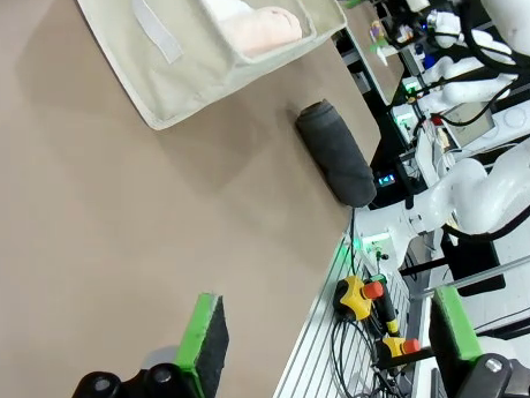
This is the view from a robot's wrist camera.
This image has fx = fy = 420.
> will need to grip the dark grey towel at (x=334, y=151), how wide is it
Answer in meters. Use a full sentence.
A grasp on the dark grey towel at (x=334, y=151) requires a jaw opening of about 0.080 meters.
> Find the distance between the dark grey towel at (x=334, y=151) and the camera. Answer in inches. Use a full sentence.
The distance between the lens and the dark grey towel at (x=334, y=151) is 28.6 inches.
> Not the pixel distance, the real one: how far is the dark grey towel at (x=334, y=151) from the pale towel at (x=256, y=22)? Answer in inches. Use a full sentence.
The distance separating the dark grey towel at (x=334, y=151) and the pale towel at (x=256, y=22) is roughly 11.8 inches.
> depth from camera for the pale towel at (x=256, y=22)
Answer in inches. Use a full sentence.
The pale towel at (x=256, y=22) has a depth from the camera of 18.9 inches.
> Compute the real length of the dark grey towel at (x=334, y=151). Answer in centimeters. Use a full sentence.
The maximum extent of the dark grey towel at (x=334, y=151) is roughly 20.7 centimeters.
